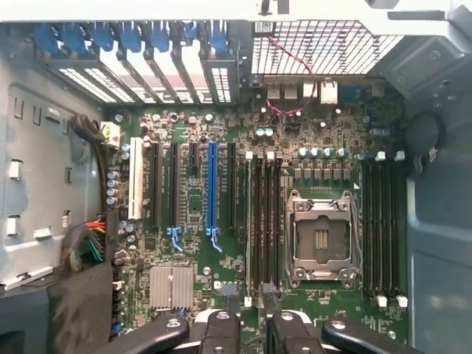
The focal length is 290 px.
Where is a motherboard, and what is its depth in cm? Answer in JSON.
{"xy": [246, 195], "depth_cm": 31.3}
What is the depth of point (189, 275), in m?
0.305
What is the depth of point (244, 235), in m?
0.312
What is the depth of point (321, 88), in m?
0.290
